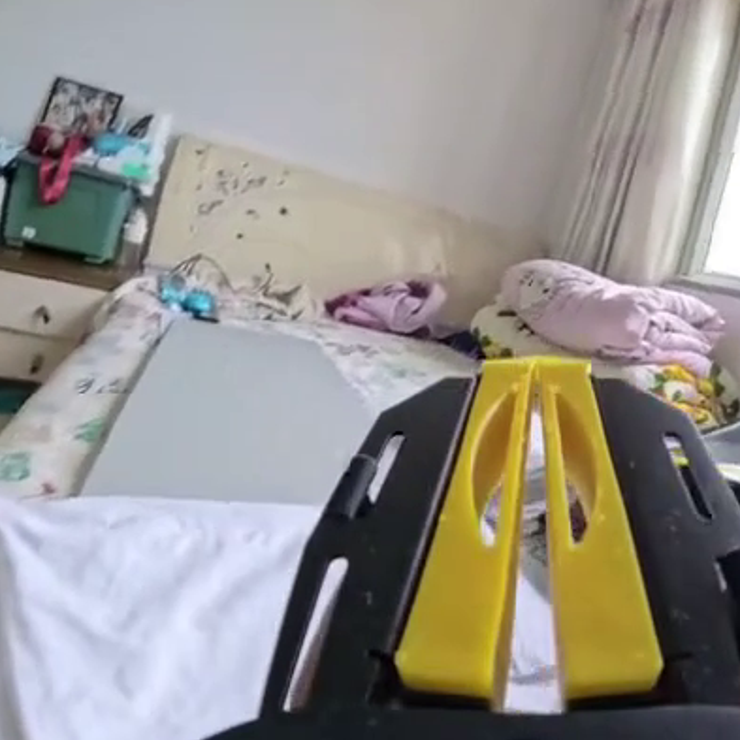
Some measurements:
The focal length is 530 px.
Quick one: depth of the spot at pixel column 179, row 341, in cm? 150.6
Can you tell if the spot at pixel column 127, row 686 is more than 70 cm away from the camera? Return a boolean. False
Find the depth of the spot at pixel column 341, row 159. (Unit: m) 2.715
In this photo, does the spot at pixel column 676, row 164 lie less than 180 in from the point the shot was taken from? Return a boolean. True
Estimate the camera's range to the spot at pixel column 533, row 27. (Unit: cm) 275.2
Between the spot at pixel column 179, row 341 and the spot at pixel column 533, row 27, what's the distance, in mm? 2811
